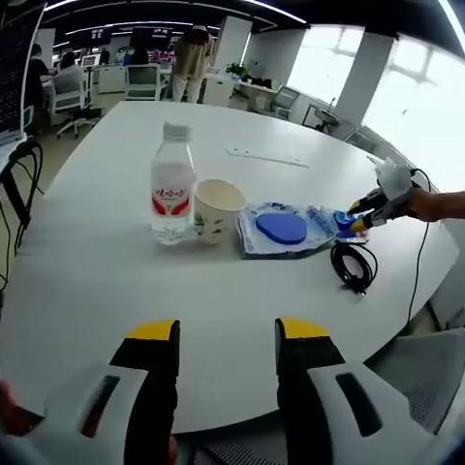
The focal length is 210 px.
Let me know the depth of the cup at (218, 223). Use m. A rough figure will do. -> approx. 0.28 meters
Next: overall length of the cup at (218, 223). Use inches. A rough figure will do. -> approx. 4 inches
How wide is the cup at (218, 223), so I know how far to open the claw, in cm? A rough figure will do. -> approx. 6 centimeters
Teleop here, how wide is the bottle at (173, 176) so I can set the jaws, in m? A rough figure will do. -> approx. 0.05 meters
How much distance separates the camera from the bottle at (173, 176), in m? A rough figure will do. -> approx. 0.21 meters
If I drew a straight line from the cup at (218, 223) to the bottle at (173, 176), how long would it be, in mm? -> approx. 92 millimeters
